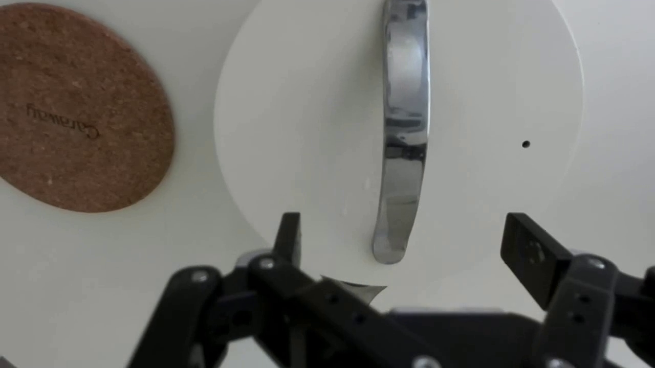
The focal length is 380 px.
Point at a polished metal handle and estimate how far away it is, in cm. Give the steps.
Pixel: (399, 170)
Endpoints: (384, 130), (428, 133)
Apparent size = √((428 - 384)² + (133 - 130)²) = 44 px
True size ≈ 2.0 cm
Depth = focal length · true size / apparent size = 380 · 2.0 / 44 = 17.3 cm
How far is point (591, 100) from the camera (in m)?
0.335
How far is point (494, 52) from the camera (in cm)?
19.1
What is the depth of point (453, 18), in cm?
18.4
